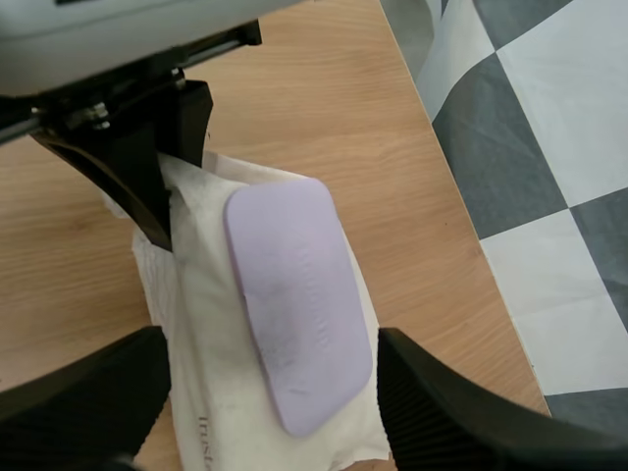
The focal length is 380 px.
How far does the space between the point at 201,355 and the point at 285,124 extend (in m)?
0.210

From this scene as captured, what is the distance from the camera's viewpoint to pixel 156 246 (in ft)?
0.640

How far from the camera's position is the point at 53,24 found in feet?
0.212

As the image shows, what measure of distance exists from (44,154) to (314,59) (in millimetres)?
231

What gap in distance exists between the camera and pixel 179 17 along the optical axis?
79 millimetres

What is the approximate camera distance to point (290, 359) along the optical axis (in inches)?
6.30

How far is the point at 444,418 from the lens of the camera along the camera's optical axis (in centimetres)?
6.9

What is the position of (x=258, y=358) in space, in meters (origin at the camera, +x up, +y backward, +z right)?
(-0.049, -0.155, -0.024)

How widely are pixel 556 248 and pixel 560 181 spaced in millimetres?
59

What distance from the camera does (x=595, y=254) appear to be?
1.035 ft

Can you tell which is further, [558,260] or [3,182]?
[558,260]

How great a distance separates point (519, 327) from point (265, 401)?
29.5 centimetres

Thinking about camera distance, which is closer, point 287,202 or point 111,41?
point 111,41

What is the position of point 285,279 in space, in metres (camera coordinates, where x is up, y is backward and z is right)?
(-0.017, -0.165, -0.014)

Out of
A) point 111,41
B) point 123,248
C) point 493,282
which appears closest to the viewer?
point 111,41

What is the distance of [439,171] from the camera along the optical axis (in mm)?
377

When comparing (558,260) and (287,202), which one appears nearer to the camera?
(287,202)

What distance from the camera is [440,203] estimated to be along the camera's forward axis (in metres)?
0.364

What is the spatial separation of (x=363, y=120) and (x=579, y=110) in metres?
0.178

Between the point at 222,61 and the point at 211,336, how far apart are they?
23.4 cm

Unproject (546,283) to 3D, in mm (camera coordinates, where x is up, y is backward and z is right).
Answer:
(-40, -342, 208)

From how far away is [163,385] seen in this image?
0.109m

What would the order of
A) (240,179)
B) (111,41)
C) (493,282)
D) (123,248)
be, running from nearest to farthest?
1. (111,41)
2. (240,179)
3. (123,248)
4. (493,282)
